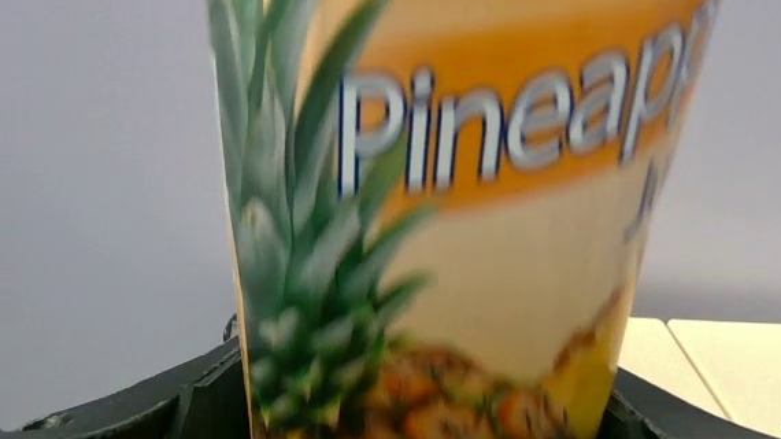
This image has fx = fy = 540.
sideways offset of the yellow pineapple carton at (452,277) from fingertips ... 8 mm to the right
